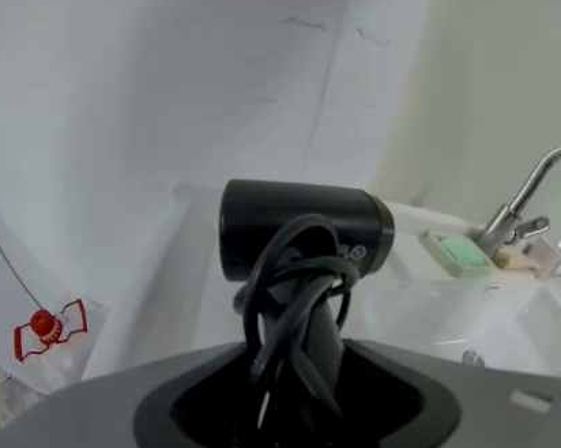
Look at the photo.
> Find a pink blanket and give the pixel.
I can't find the pink blanket in this picture.
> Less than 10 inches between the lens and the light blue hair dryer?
This photo doesn't show any light blue hair dryer.
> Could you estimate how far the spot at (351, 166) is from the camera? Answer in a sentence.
The spot at (351, 166) has a depth from the camera of 10.0 inches.
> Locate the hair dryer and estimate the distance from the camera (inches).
(304, 225), 4.1 inches
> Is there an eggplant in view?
No
